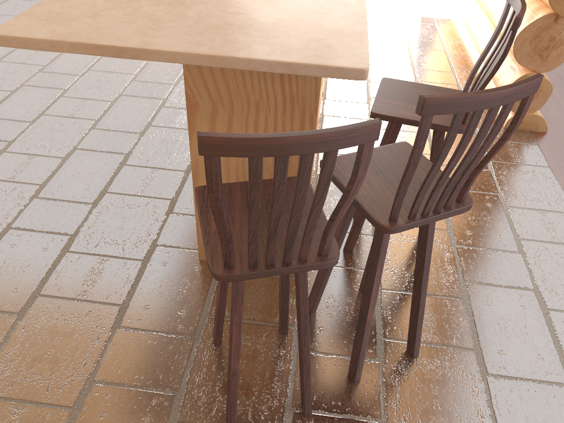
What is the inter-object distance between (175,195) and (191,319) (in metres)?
0.96

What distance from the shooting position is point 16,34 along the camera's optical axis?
60.2 inches

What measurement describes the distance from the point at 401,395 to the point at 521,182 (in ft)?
6.29

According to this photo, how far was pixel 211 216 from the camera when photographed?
152 cm

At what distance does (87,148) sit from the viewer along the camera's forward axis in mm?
3311

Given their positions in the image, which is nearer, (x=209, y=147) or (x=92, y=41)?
(x=209, y=147)

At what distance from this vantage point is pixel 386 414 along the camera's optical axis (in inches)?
76.7

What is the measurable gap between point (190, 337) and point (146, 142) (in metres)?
1.70

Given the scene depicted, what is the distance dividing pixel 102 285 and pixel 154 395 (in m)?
0.68

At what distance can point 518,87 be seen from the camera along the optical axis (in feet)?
4.16

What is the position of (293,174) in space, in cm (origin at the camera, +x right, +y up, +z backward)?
(5, 16, -215)

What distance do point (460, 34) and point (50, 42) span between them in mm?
4925

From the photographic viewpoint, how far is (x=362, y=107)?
13.0 ft

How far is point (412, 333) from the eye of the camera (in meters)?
2.09

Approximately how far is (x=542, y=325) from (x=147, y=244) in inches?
79.7

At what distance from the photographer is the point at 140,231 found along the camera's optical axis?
2706mm

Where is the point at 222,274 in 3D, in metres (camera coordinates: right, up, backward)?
(-0.16, -0.17, -1.33)

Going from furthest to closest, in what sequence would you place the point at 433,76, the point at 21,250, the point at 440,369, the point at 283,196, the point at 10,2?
the point at 10,2, the point at 433,76, the point at 21,250, the point at 440,369, the point at 283,196

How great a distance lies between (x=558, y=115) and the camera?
4035 mm

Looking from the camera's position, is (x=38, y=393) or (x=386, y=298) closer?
(x=38, y=393)

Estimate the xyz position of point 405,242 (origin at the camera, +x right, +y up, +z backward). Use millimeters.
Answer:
(695, -172, -2744)

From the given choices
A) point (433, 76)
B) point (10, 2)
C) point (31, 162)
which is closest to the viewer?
point (31, 162)

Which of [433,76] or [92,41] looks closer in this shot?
[92,41]
